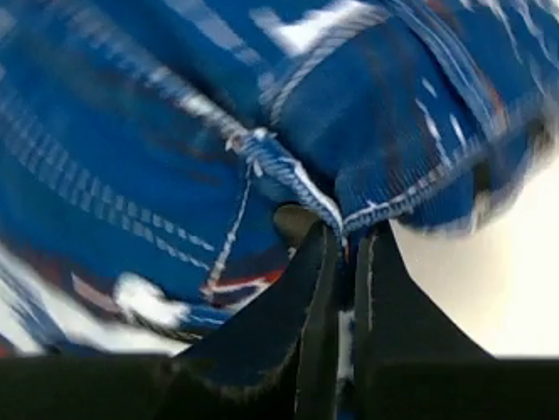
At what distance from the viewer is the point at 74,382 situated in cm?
3.6

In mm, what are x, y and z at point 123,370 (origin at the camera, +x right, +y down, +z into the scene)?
(-8, 8, 36)

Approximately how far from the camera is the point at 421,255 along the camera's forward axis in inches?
18.52

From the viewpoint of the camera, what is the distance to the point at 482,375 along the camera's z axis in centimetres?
3.3

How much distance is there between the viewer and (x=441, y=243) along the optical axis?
0.469 metres

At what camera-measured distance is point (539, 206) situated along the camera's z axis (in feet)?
1.487

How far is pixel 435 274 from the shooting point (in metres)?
0.466

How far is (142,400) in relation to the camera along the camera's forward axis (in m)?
0.035

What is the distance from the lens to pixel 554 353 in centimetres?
43.3

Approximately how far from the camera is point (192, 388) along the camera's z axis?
0.041m

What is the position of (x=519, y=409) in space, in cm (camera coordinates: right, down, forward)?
(1.1, 1.0, 3.1)
